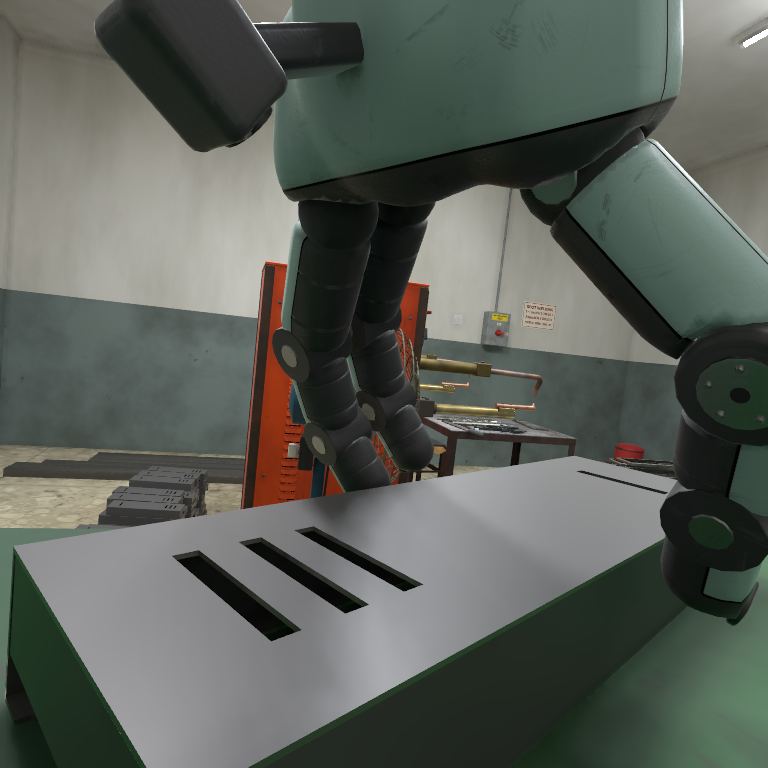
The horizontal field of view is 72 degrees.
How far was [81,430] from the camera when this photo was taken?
13.400ft

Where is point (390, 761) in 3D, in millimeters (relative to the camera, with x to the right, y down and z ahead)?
(1, 64, 90)

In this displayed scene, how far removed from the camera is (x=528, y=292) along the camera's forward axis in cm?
497.3

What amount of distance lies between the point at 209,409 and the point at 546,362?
10.214 ft

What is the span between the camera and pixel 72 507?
2854mm

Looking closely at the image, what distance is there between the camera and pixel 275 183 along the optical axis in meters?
4.276

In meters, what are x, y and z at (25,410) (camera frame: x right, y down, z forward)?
(-2.686, 0.199, 3.969)

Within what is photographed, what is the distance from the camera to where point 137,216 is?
4036mm

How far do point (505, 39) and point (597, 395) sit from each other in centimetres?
560.4

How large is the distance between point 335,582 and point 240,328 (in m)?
4.379

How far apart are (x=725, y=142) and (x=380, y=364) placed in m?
5.081

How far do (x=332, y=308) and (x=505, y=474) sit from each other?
12.7 centimetres

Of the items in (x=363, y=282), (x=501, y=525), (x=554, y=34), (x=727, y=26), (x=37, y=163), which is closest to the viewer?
(x=554, y=34)

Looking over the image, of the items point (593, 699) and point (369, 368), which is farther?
point (369, 368)

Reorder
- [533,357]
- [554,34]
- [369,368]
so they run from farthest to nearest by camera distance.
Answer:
[533,357] → [369,368] → [554,34]

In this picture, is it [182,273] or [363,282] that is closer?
[363,282]

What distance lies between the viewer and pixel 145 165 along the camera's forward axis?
4.015 meters

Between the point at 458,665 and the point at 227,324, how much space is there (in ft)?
14.470

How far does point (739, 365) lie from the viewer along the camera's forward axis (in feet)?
0.351

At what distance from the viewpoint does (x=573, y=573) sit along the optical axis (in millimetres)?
145

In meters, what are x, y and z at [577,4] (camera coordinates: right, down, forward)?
(0.035, -0.069, 0.096)

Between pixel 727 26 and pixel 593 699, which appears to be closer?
pixel 593 699

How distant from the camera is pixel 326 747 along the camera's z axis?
0.079 metres
